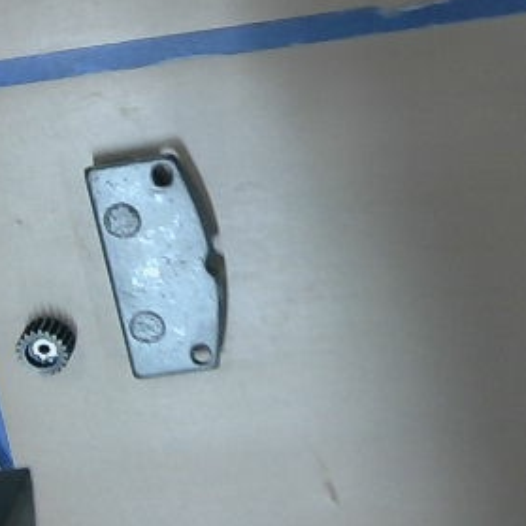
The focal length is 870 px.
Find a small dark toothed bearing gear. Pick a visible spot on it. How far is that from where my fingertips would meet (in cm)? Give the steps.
Where the fingertips would meet: at (295, 482), depth ≈ 16.0 cm
Small dark toothed bearing gear: at (48, 340), depth ≈ 34.7 cm
Forward = object depth − fingertip depth = 34.7 − 16.0 = 18.7 cm
Right of the fingertips ≈ -8.4 cm
Down from the fingertips ≈ 1.0 cm
Total distance = √(forward² + right² + down²) = √(18.7² + (-8.4)² + 1.0²) = 20.5 cm
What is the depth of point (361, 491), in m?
0.369
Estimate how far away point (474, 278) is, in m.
0.335
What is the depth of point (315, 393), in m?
0.356
